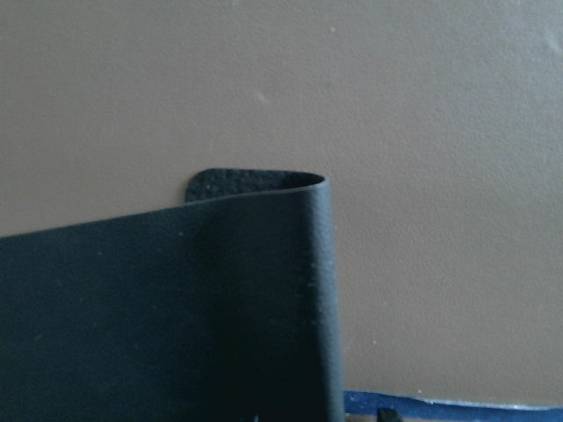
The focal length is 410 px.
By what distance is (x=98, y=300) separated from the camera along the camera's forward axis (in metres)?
0.148

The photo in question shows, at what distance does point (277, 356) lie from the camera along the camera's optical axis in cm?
14.4

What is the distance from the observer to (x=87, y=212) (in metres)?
0.146

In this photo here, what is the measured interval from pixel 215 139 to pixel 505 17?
0.101m

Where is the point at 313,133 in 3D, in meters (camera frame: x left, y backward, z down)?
(-0.010, -0.137, -0.026)

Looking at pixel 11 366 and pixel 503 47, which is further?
pixel 11 366

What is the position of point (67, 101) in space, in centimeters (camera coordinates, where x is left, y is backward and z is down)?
(7.3, -13.8, -3.7)

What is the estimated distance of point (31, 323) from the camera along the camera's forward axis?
0.489ft

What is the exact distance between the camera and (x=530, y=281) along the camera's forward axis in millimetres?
145

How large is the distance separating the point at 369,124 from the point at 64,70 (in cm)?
10.4

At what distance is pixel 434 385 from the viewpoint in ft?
0.509

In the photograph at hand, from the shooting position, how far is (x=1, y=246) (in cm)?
14.6

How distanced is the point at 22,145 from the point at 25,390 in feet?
0.298

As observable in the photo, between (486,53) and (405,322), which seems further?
(405,322)

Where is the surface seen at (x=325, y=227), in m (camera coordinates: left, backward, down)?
(-0.015, -0.141, 0.006)

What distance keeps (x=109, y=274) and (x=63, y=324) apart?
0.026m

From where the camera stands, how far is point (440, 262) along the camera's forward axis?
0.145 m

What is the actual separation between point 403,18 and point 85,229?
5.10 inches

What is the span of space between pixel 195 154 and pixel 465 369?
128mm

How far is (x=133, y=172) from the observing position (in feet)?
0.466
